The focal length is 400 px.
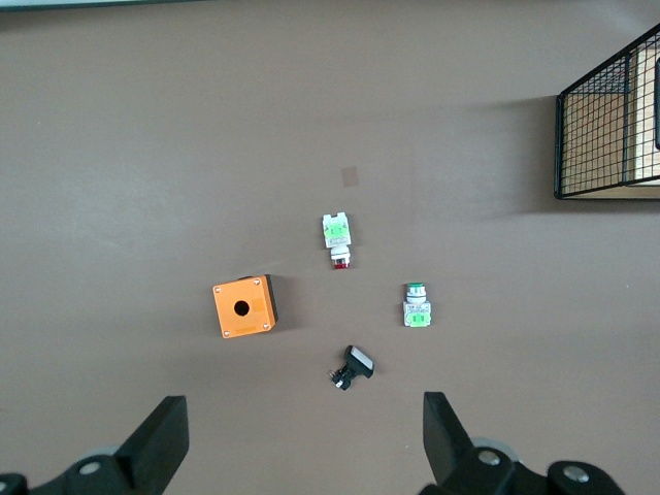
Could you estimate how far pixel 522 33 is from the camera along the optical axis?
1.945 ft

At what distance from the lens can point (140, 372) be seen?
2.089 ft

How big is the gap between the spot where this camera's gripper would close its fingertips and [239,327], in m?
0.42

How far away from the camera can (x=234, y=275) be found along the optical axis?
0.62 meters

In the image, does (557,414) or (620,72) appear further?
(557,414)

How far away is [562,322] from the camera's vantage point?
0.61m

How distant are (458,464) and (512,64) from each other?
64.0 centimetres

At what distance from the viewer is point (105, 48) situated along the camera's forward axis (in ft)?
2.02

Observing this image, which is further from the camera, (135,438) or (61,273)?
(61,273)

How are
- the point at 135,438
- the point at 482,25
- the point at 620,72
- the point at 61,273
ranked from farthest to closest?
the point at 61,273
the point at 482,25
the point at 620,72
the point at 135,438

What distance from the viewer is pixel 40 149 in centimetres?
62.7

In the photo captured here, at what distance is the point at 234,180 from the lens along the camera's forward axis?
0.62m

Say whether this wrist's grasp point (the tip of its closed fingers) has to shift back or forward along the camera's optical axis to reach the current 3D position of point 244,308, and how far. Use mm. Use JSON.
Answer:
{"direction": "forward", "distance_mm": 403}

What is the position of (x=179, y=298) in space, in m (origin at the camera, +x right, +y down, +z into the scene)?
(-0.242, 0.074, 0.629)

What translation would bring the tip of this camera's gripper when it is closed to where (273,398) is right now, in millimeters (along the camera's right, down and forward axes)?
(-84, 170, 467)

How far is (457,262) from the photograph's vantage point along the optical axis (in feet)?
2.01

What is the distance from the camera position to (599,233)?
0.60 meters

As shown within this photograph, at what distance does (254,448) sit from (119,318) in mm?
300

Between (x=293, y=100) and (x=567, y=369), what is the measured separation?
59.2 centimetres

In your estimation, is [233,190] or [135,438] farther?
[233,190]

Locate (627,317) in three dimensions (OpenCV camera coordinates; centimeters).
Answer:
(45.0, 10.0, 60.6)

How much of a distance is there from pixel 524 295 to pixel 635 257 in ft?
0.58

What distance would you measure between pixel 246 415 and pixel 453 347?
34.2 centimetres

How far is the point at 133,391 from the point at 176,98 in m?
0.47

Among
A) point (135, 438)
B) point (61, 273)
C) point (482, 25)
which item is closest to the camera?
point (135, 438)

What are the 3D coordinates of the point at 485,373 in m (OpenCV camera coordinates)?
(0.236, 0.189, 0.617)

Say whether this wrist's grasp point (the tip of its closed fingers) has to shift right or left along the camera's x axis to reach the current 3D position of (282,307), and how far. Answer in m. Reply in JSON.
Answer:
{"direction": "left", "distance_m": 0.069}
